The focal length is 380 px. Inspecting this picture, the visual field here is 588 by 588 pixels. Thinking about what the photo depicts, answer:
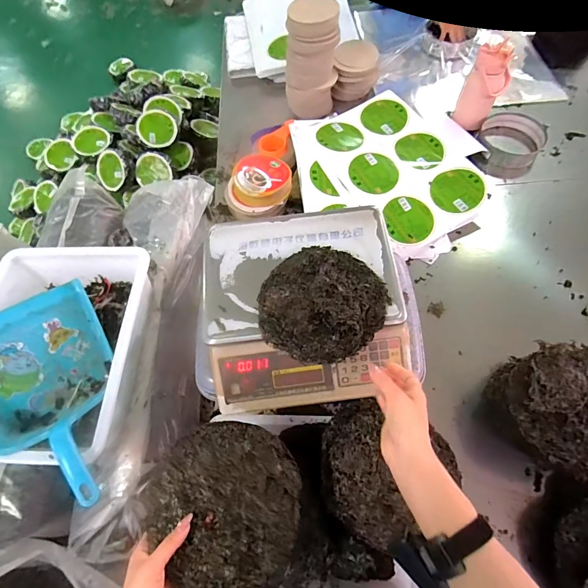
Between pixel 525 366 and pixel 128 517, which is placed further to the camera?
pixel 525 366

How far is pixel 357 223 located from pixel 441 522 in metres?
0.450

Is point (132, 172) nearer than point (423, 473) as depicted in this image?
No

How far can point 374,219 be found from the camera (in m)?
0.658

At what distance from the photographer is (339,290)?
577mm

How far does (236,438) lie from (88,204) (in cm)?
65.1

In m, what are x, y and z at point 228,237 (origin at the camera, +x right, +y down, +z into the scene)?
(-0.113, -0.098, 0.654)

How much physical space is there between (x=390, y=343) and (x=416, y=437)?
198 mm

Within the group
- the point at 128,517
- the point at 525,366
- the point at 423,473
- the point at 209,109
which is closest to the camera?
the point at 423,473

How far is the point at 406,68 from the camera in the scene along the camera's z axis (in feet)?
4.631

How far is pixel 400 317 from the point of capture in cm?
58.6

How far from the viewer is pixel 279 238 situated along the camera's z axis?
25.53 inches

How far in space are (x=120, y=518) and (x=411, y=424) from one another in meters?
0.467

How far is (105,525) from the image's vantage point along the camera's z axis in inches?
22.53

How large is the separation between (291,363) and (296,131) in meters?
0.707

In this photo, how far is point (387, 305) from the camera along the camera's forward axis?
58.4cm

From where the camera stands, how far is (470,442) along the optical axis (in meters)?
0.815

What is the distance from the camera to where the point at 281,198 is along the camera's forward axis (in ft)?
3.005

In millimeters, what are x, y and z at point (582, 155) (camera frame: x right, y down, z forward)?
(830, -400, 1082)

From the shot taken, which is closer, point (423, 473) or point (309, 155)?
point (423, 473)

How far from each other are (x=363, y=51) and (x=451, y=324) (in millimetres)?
882

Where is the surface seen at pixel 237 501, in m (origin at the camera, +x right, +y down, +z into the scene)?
(-0.073, 0.269, 0.486)

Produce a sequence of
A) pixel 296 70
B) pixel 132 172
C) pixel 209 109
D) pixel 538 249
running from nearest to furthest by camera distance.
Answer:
pixel 538 249 → pixel 296 70 → pixel 132 172 → pixel 209 109
